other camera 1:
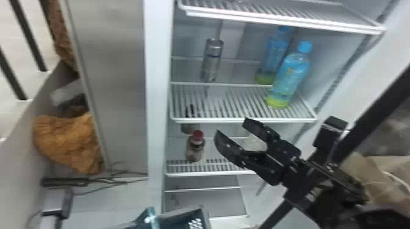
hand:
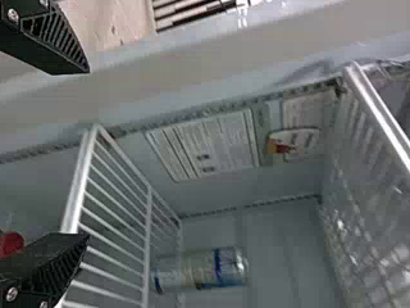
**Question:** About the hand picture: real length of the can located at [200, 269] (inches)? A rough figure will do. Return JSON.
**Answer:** {"result_in": 5}

